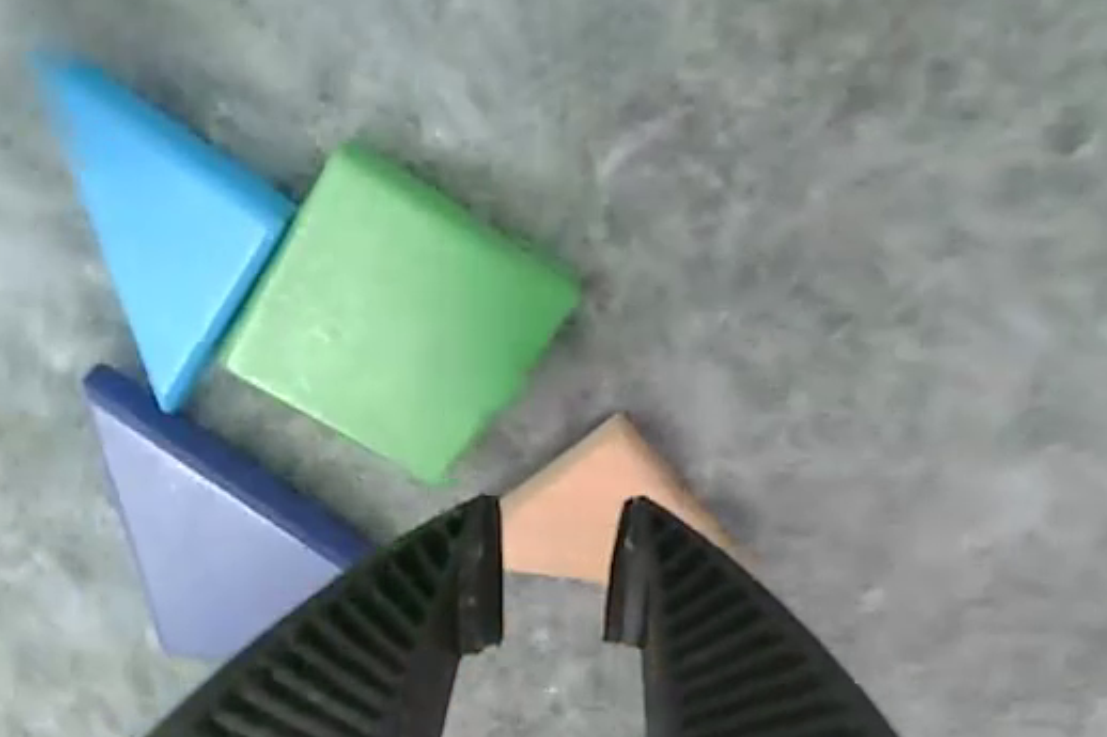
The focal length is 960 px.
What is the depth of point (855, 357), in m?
0.137
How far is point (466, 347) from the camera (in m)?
0.130
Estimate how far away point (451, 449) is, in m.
0.136
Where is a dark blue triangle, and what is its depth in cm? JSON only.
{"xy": [236, 547], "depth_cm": 14.4}
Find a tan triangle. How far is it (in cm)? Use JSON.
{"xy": [563, 513], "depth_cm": 14.1}
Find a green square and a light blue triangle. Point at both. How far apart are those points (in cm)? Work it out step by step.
Green square: pixel (398, 321), depth ≈ 12.8 cm
Light blue triangle: pixel (189, 225), depth ≈ 12.3 cm
Gap across the image ≈ 2.8 cm
Depth gap = 12.8 − 12.3 = 0.5 cm
Distance = √(gap across the image² + depth gap²) = √(2.8² + 0.5²) = 2.8 cm
